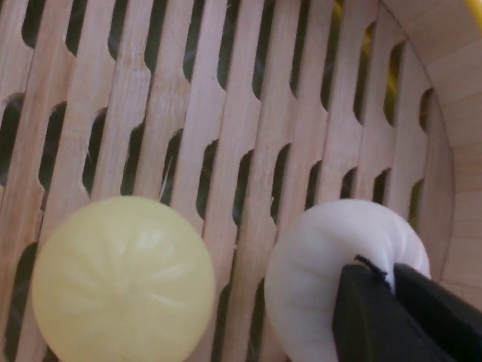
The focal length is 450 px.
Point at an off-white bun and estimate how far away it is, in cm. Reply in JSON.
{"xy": [347, 229], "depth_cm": 12.1}
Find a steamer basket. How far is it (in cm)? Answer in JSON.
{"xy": [246, 109], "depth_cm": 17.1}
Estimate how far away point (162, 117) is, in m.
0.166
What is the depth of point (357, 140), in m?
0.178
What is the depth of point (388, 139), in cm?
18.4
